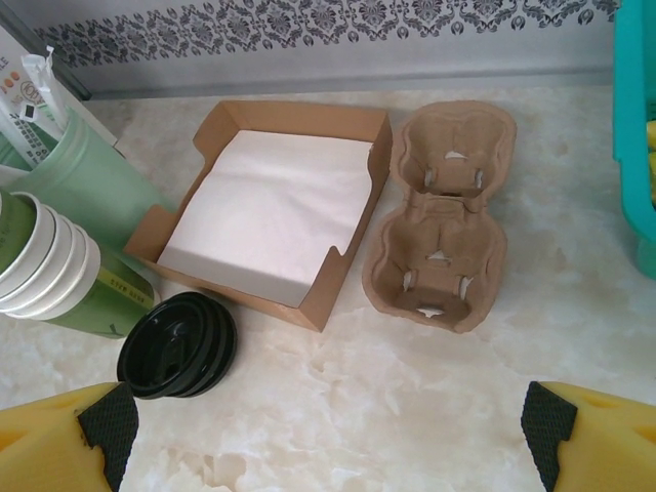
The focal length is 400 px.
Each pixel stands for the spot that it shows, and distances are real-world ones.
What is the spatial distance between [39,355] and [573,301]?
0.523 meters

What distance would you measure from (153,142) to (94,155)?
0.213m

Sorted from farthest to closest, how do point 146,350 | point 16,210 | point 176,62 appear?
point 176,62 → point 146,350 → point 16,210

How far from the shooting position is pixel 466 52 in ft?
1.470

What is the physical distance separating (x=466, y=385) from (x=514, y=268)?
0.104 metres

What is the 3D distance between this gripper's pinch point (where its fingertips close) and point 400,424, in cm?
23.0

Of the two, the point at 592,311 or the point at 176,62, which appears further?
the point at 176,62

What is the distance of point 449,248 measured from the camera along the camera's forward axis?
342 millimetres

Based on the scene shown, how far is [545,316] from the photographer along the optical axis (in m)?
0.303

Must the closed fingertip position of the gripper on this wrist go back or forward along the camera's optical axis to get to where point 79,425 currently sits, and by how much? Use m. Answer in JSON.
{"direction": "back", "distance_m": 0.018}

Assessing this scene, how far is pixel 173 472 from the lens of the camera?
0.329 meters

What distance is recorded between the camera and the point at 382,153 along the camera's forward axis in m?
0.382

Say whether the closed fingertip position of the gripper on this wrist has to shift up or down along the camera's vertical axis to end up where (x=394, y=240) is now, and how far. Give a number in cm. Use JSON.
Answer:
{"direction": "up", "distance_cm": 4.4}

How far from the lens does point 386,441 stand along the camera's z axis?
0.965 feet

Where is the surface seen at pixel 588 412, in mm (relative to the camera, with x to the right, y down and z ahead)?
(48, 30, 73)

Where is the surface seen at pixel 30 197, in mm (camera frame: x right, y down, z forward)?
(-223, -40, 298)

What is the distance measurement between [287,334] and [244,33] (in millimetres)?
396

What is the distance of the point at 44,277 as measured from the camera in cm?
29.0

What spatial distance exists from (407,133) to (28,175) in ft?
1.063

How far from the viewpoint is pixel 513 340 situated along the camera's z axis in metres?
0.302

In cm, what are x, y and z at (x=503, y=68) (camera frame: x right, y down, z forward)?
(19.5, -20.3, 44.5)

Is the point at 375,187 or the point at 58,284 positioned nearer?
the point at 58,284

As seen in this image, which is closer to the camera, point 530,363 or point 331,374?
point 530,363

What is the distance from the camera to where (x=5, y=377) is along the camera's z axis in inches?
17.05

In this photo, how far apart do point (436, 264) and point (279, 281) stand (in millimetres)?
141

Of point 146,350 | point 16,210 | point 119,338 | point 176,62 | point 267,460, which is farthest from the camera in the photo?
point 176,62

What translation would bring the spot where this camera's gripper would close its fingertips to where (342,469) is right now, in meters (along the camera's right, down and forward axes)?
(0.010, 0.126, 0.200)
